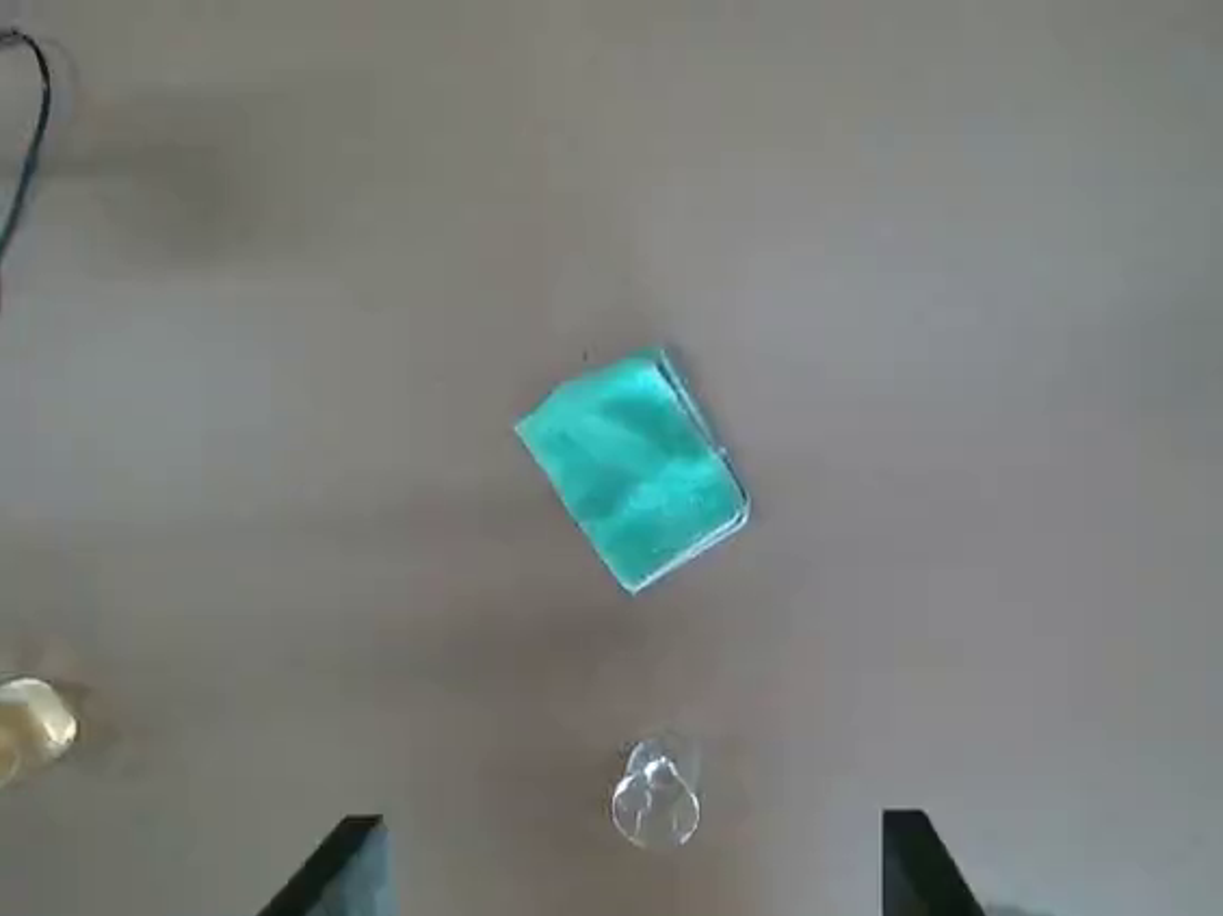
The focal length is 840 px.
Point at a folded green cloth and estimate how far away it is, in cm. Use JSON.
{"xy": [637, 470], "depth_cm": 58.7}
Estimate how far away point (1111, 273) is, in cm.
56.2
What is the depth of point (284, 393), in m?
0.607
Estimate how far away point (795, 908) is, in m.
0.650
